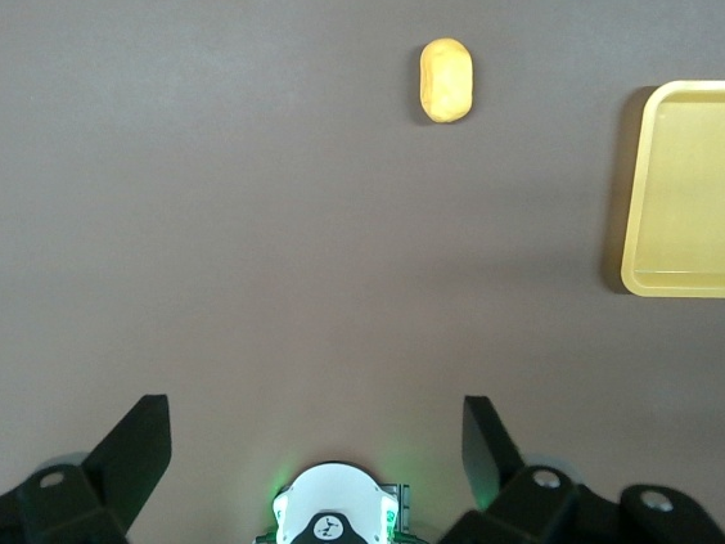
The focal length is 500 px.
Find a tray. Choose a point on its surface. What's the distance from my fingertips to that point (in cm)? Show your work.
Where the fingertips would meet: pixel (317, 429), depth ≈ 16.4 cm
Tray: pixel (692, 221), depth ≈ 62.4 cm
Ahead = object depth - fingertip depth = 62.4 - 16.4 = 46.0 cm
Right of the fingertips ≈ 44.5 cm
Down from the fingertips ≈ -8.6 cm
Distance = sqrt(ahead^2 + right^2 + down^2) = sqrt(46.0^2 + 44.5^2 + (-8.6)^2) = 64.6 cm
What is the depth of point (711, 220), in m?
0.623
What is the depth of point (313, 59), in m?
0.605
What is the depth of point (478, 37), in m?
0.588
